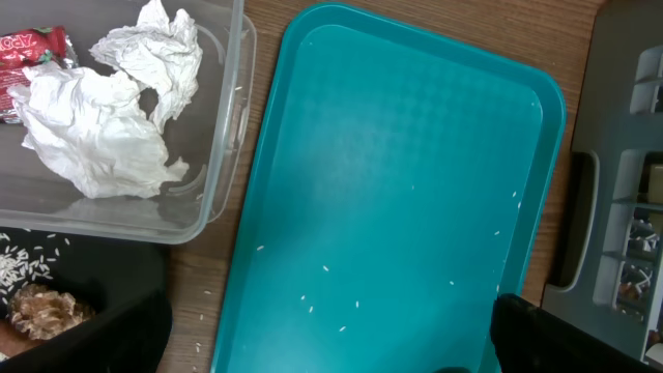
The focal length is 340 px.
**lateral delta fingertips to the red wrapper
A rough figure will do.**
left by 0.22 meters

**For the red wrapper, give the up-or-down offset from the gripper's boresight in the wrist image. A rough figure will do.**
up by 0.06 meters

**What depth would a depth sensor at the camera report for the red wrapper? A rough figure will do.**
0.24 meters

